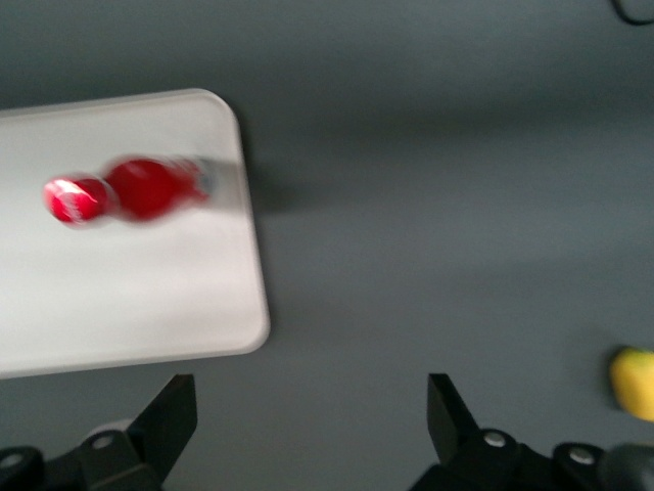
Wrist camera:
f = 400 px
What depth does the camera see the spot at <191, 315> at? The spot at <191, 315> lies at roughly 0.415 m from the camera.
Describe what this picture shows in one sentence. A blurry red bottle-like object lies on a white tray on a grey surface, with a yellow object at the right edge and black gripper parts along the bottom.
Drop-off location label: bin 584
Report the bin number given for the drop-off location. The drop-off location is bin 584.
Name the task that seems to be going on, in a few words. Moving objects on or off a tray
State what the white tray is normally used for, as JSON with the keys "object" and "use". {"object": "white tray", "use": "holding or carrying items"}
